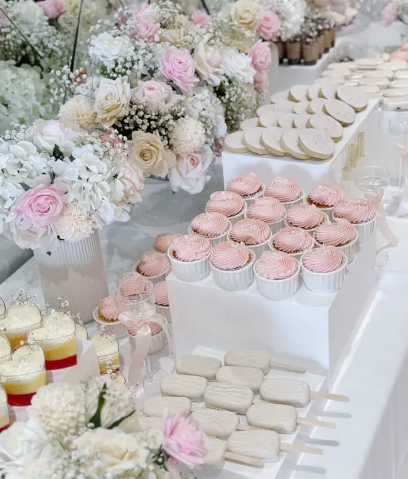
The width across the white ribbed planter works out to 0.11 m.
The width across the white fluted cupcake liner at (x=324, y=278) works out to 0.06 m.
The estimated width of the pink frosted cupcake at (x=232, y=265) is 0.06 m.
